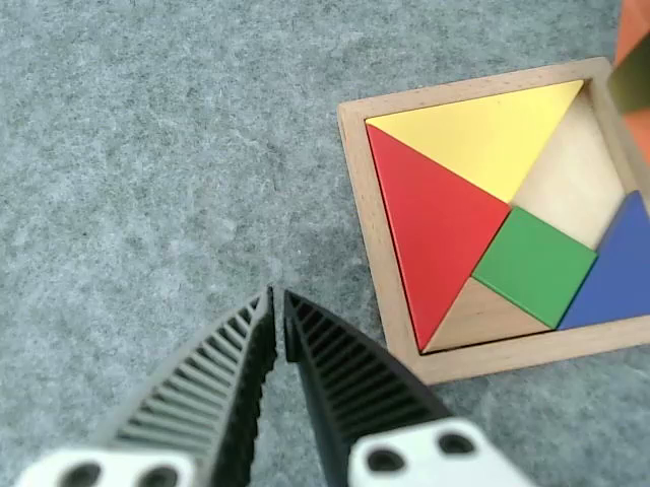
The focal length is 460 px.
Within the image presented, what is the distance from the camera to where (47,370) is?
0.164 m

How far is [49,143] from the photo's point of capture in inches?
7.14

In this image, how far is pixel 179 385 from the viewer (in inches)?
3.50

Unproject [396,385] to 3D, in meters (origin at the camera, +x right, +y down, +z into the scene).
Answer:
(0.015, 0.028, 0.089)

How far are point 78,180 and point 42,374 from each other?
0.238ft

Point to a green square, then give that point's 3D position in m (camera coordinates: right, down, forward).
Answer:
(533, 266), at (0.078, 0.009, 0.167)

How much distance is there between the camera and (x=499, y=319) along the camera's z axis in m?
0.164

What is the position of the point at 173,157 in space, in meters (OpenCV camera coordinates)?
(-0.056, -0.033, 0.180)

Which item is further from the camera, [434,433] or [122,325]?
[122,325]

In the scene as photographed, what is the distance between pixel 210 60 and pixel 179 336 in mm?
111

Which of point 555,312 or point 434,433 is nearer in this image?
point 434,433

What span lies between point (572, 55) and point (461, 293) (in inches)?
4.31

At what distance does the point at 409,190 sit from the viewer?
17.3 centimetres

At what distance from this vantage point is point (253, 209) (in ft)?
0.579

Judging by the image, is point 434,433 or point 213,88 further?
point 213,88

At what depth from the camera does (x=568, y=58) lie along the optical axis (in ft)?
0.616

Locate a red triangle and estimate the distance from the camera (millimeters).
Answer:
(432,217), 171 millimeters

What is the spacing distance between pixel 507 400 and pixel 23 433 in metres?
0.170

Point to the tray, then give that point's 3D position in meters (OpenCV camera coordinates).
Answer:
(361, 203), at (0.017, -0.015, 0.174)

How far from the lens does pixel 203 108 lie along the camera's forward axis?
185 millimetres

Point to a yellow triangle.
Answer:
(488, 133)
